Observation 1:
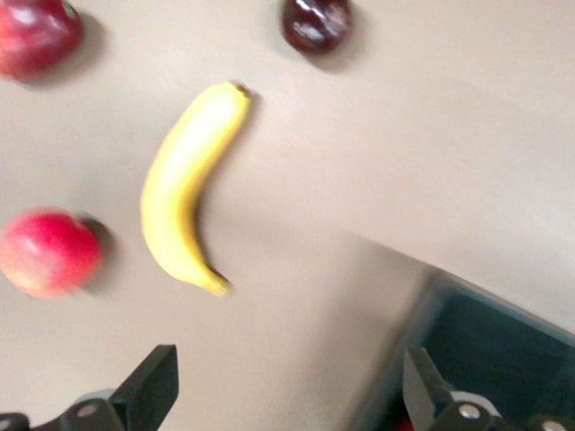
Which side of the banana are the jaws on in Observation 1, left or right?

right

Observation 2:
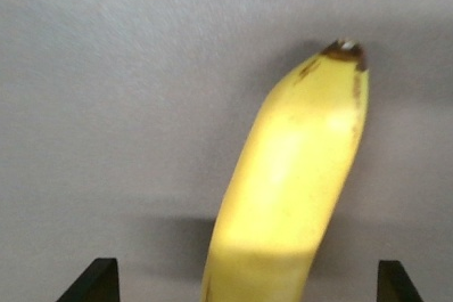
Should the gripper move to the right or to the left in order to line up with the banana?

right

